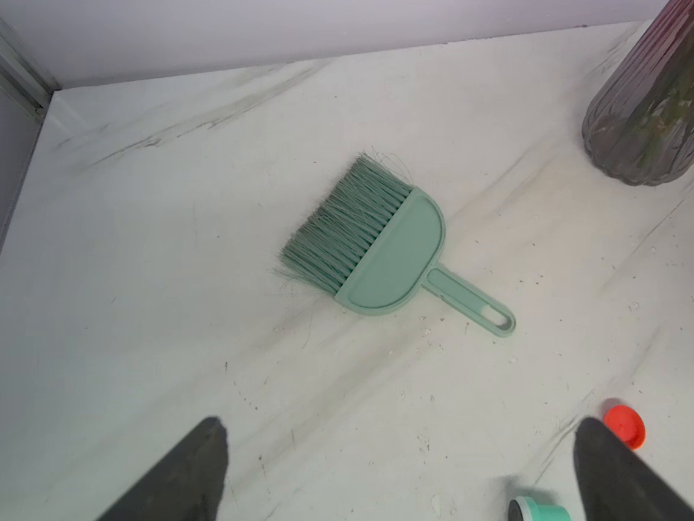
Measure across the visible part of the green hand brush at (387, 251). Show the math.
Real size ≈ 19.2 cm
Opposite edges: (317, 207), (512, 330)
Apparent size = √((512 − 317)² + (330 − 207)²) = 231 px
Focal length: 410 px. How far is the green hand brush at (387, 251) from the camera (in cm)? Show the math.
Distance from the camera = focal length × real size / apparent size = 410 × 19.2 / 231 = 34.1 cm
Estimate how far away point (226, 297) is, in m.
0.341
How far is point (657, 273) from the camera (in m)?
0.349
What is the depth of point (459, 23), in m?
0.493
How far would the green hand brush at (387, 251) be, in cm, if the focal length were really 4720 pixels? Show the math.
Distance from the camera = focal length × real size / apparent size = 4720 × 19.2 / 231 = 392.3 cm
